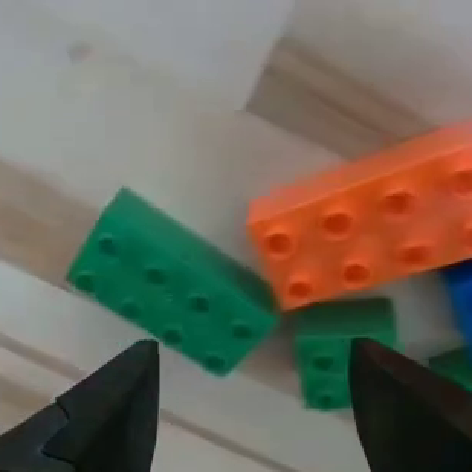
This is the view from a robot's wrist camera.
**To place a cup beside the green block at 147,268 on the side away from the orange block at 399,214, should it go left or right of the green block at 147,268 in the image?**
left

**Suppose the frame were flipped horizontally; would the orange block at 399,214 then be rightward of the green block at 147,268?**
no

